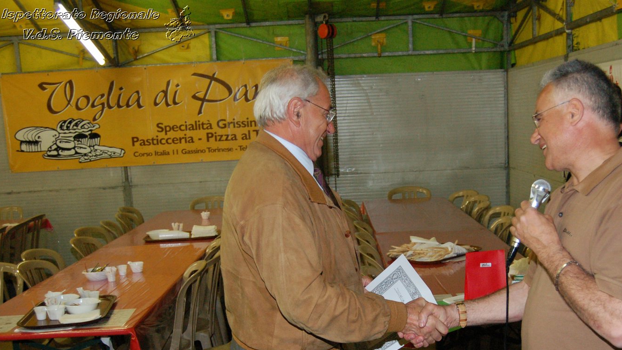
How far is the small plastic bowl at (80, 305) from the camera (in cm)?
337.1
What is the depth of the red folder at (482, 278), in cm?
267.8
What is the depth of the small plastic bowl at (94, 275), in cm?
418.4
